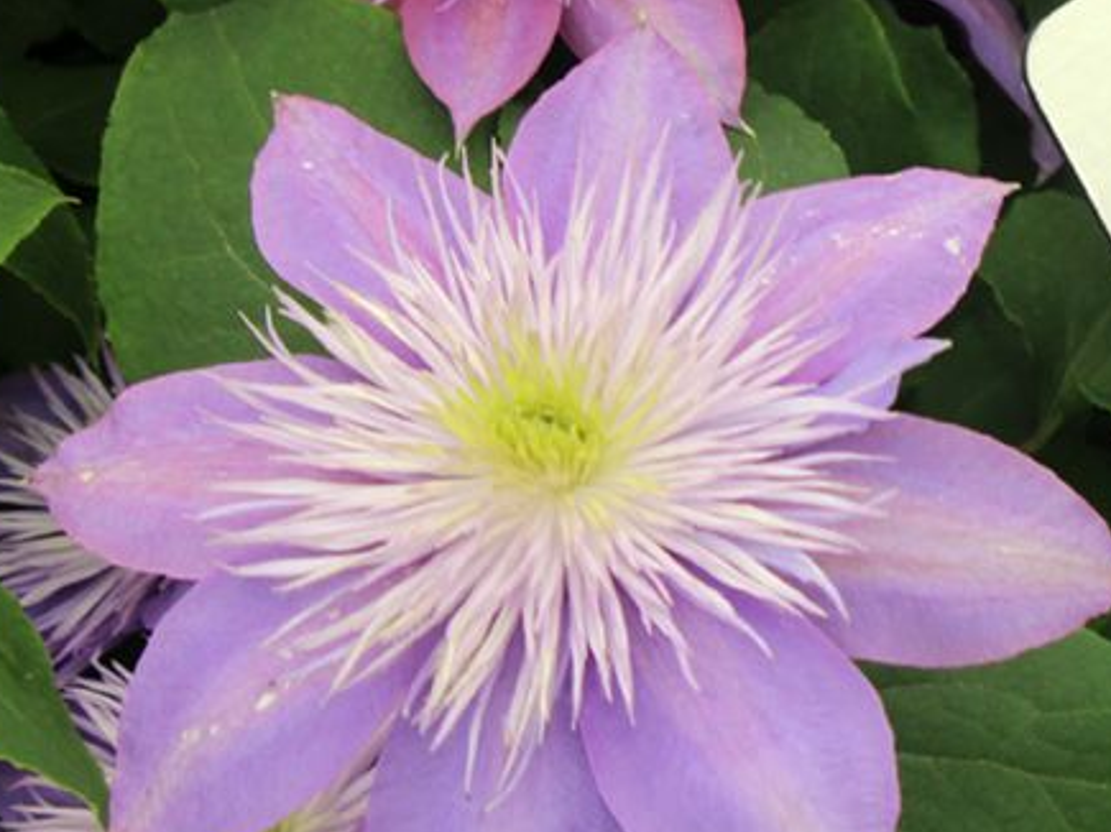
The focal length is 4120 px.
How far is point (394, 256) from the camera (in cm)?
44.1
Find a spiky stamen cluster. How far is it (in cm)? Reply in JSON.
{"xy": [550, 455], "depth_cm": 42.4}
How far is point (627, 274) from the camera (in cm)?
43.3
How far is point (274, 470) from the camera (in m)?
0.432
